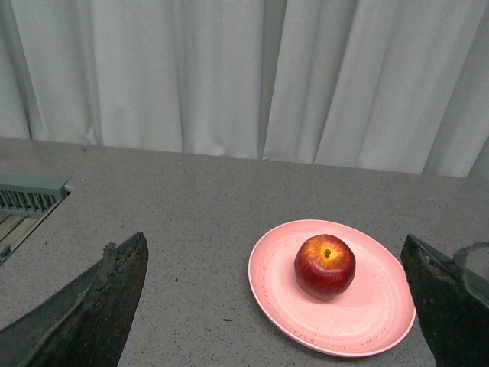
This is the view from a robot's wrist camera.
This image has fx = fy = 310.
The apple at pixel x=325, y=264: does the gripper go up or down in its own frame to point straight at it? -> Go down.
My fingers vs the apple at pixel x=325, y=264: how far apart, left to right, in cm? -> Approximately 9.1 centimetres to the right.
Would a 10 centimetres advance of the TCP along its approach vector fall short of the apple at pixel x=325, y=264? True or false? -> True.
